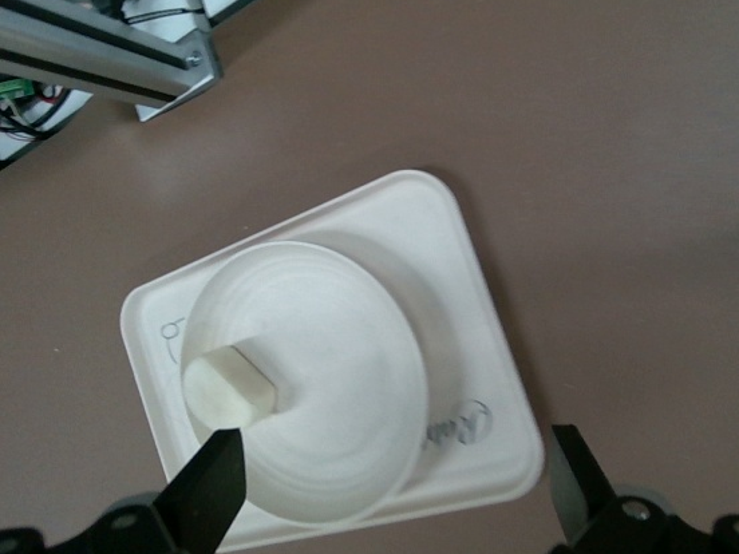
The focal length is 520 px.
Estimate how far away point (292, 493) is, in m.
0.387
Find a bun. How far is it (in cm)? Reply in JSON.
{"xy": [228, 386], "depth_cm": 35.1}
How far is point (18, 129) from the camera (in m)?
0.447
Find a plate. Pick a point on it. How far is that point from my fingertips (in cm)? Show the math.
Where the fingertips would meet: pixel (397, 435), depth: about 16.4 cm
Plate: pixel (336, 365), depth: about 36.8 cm
Forward = object depth - fingertip depth = 36.8 - 16.4 = 20.4 cm
Right of the fingertips: about -5.7 cm
Down from the fingertips: about 2.5 cm
Total distance = sqrt(forward^2 + right^2 + down^2) = sqrt(20.4^2 + (-5.7)^2 + 2.5^2) = 21.3 cm
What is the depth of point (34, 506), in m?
0.492
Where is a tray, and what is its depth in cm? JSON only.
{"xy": [455, 260], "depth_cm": 33.4}
